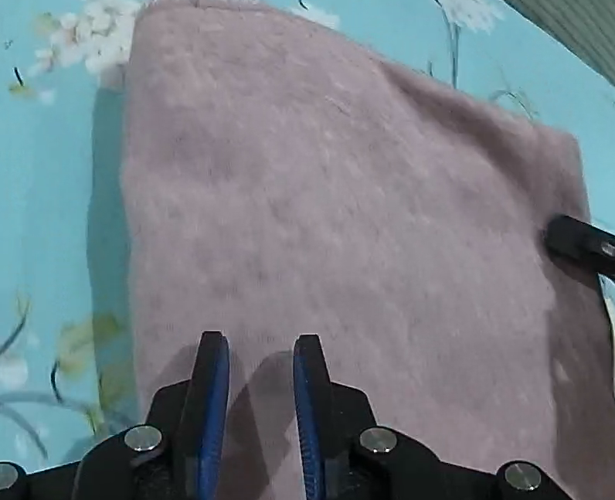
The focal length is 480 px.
**Question:** Hey, which is nearer the camera, pixel (521, 384) or pixel (429, 17)?
(A) pixel (521, 384) (B) pixel (429, 17)
**Answer:** A

**Question:** From the viewpoint of this shot, is pixel (62, 48) under 100 millimetres away?
(A) No (B) Yes
**Answer:** A

**Question:** I'd like the distance from the camera to pixel (357, 293).
(A) 176 millimetres (B) 84 millimetres (C) 367 millimetres
**Answer:** A

**Question:** Is pixel (69, 56) less than 78 millimetres from the camera?
(A) Yes (B) No
**Answer:** B

**Question:** Let me know the depth of pixel (392, 229).
(A) 364 millimetres (B) 191 millimetres (C) 100 millimetres
**Answer:** B

**Question:** Depth to pixel (50, 230), please.
(A) 458 millimetres (B) 278 millimetres (C) 169 millimetres (D) 755 millimetres
**Answer:** C

**Question:** Pixel (429, 17) and pixel (62, 48): distance?
(A) 148 millimetres (B) 235 millimetres
**Answer:** B

**Question:** Say how far pixel (69, 56) is from pixel (392, 229).
(A) 304 millimetres (B) 166 millimetres
**Answer:** B

